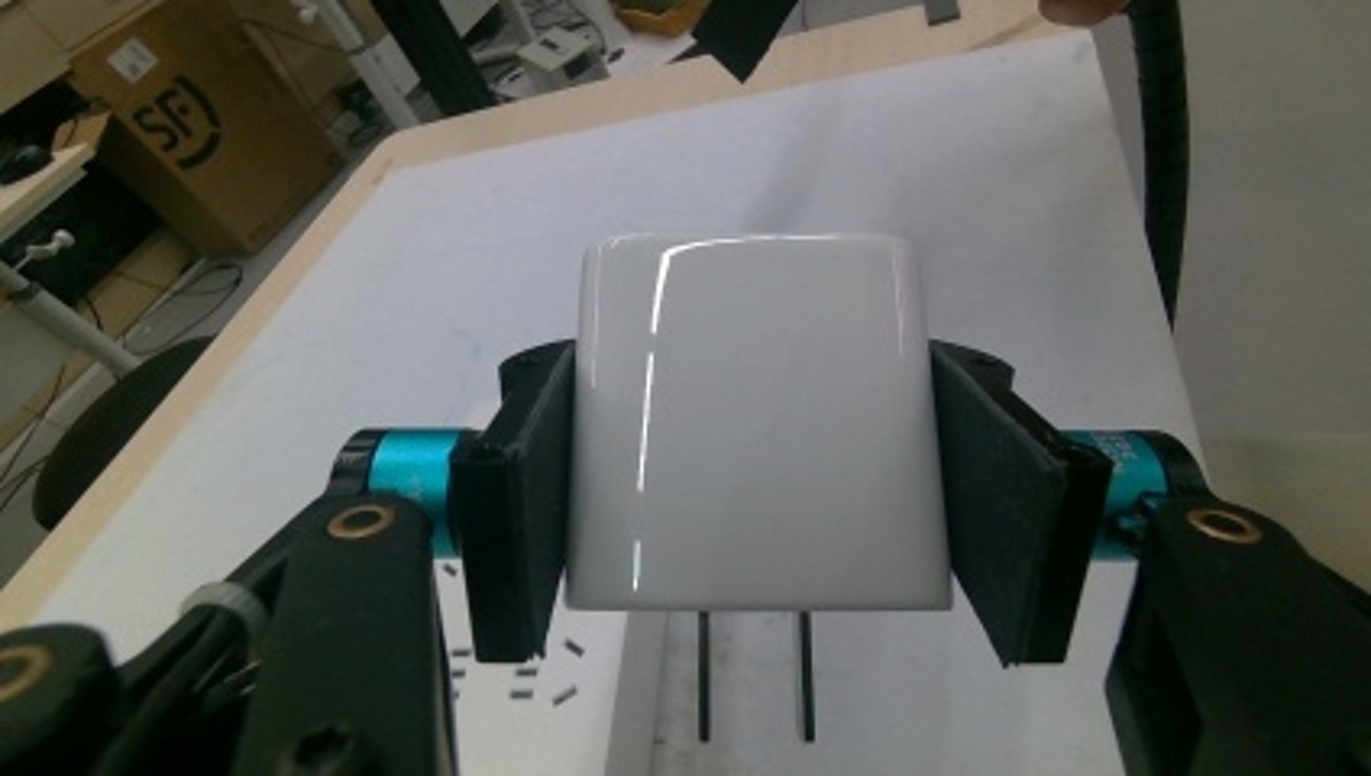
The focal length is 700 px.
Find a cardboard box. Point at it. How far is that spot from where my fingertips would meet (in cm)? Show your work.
Where the fingertips would meet: pixel (745, 434), depth ~ 11.4 cm
Cardboard box: pixel (215, 147), depth ~ 221.1 cm
Ahead = object depth - fingertip depth = 221.1 - 11.4 = 209.7 cm
Right of the fingertips ~ -150.7 cm
Down from the fingertips ~ -77.2 cm
Total distance = sqrt(ahead**2 + right**2 + down**2) = sqrt(209.7**2 + (-150.7)**2 + (-77.2)**2) = 269.5 cm
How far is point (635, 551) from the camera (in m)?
0.091
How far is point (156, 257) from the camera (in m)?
2.270
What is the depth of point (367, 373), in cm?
39.4
